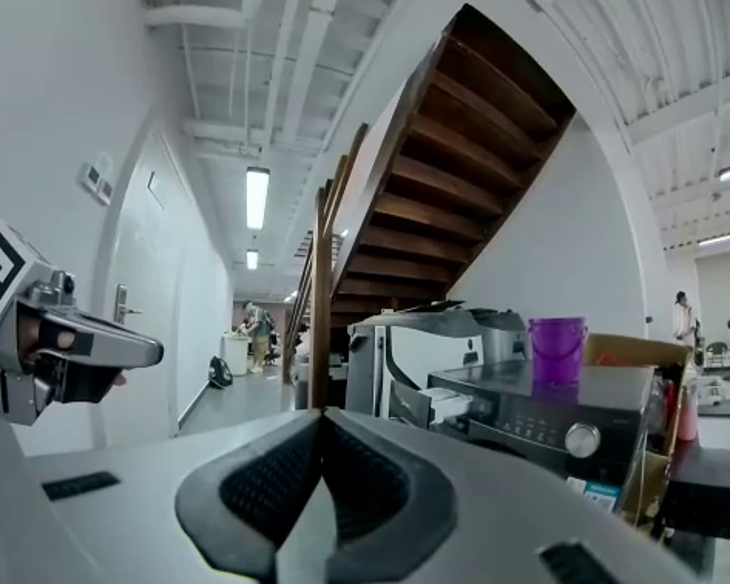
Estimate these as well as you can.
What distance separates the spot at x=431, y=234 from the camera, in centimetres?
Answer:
~199.0 centimetres
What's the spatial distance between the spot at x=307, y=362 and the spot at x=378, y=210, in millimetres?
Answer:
~1531 millimetres
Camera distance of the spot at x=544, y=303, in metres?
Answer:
~1.612 metres
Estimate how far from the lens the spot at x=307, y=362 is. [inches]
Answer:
~85.3 inches
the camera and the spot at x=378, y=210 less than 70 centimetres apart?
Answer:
no
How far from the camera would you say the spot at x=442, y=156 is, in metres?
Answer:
~1.430 metres
